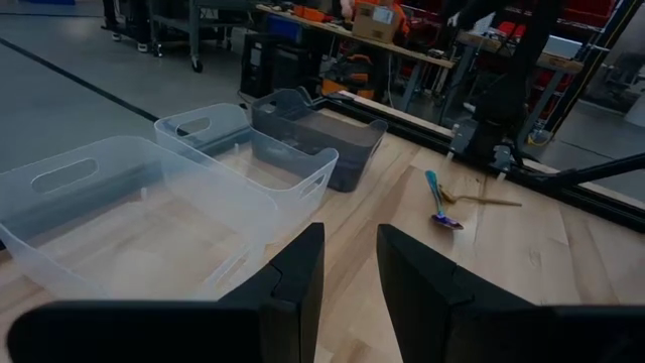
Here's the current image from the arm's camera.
Give the lateral move that would center the gripper on the iridescent blue utensil. Answer in centimeters.
=> Right 15.2 cm
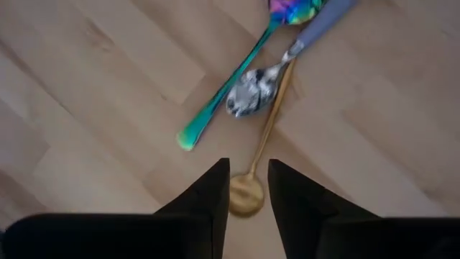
Give the lateral move that would center the gripper on the iridescent spoon at x=291, y=11. Answer in centimeters.
=> Right 3.7 cm
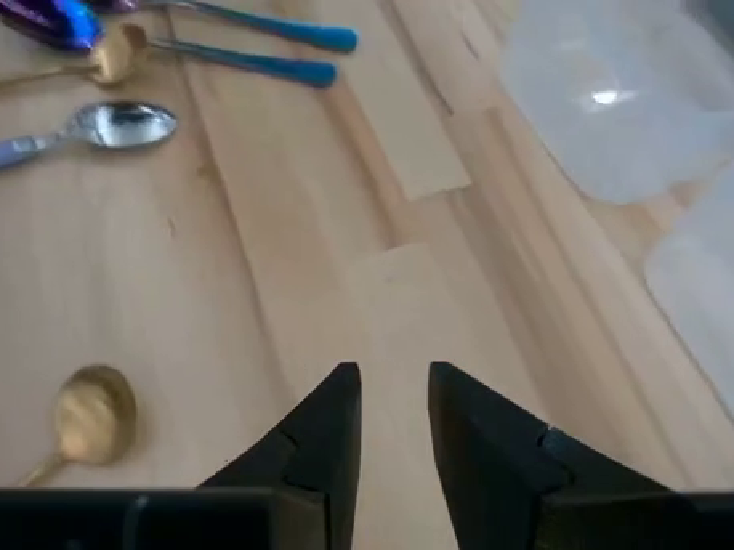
Give the lateral move that would center the gripper on the iridescent spoon at x=335, y=39. Answer in centimeters.
=> Left 2.1 cm
